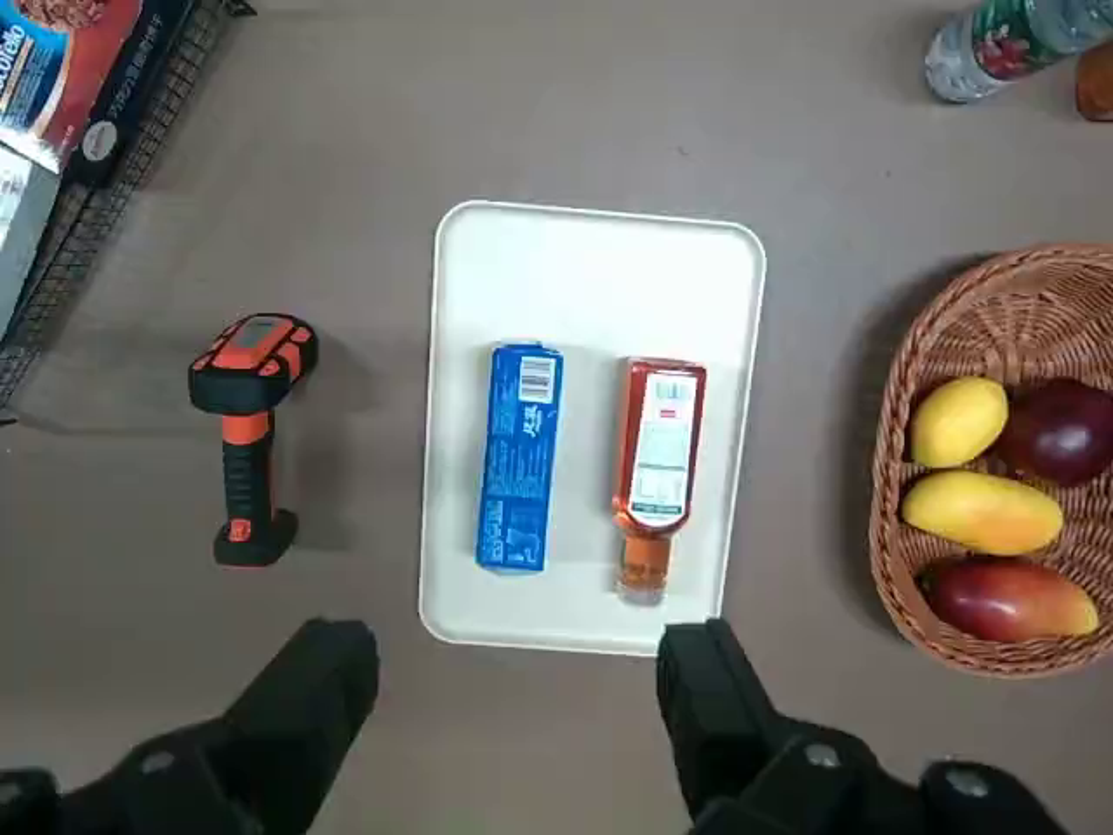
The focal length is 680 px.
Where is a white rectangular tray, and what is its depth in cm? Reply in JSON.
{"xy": [585, 601], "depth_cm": 60.0}
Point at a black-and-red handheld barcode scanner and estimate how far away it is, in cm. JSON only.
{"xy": [253, 435], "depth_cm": 49.7}
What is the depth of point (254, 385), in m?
0.474
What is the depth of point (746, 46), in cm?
51.6
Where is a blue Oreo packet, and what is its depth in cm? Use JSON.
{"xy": [519, 454], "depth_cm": 51.8}
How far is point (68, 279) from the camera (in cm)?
54.3
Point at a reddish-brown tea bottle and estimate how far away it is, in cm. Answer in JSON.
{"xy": [661, 461], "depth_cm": 51.5}
